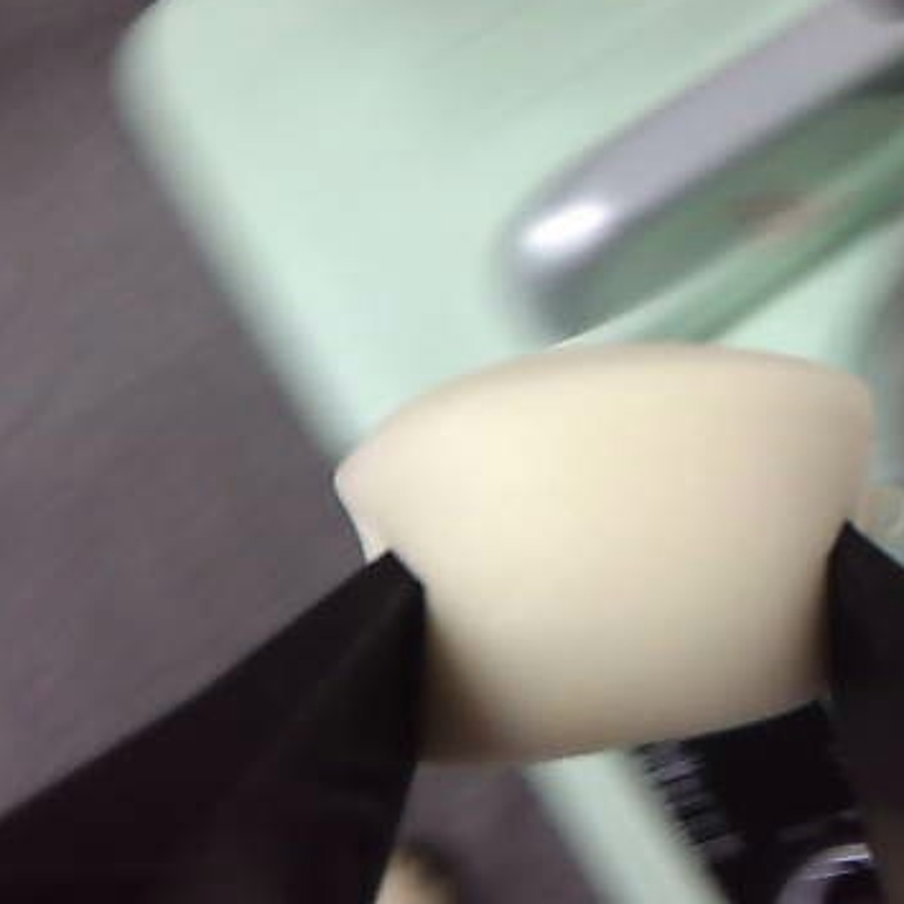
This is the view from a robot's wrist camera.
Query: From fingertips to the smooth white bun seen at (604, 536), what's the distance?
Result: Approximately 1 inch.
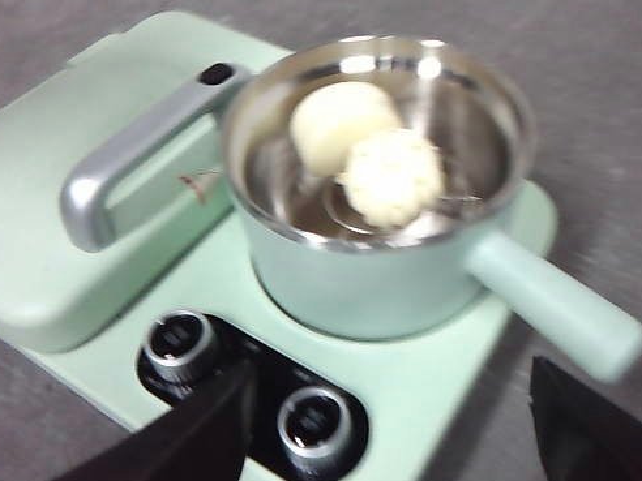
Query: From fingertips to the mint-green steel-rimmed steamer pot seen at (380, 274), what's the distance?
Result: Approximately 6 inches.
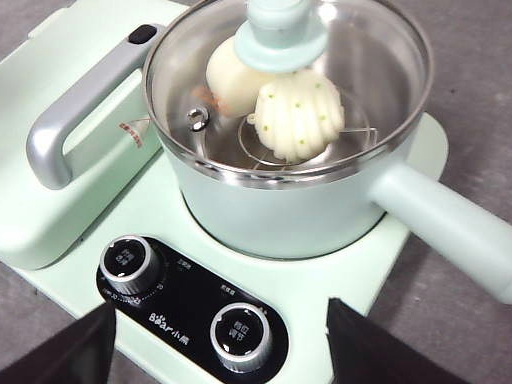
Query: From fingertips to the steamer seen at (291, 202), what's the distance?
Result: Approximately 5 inches.
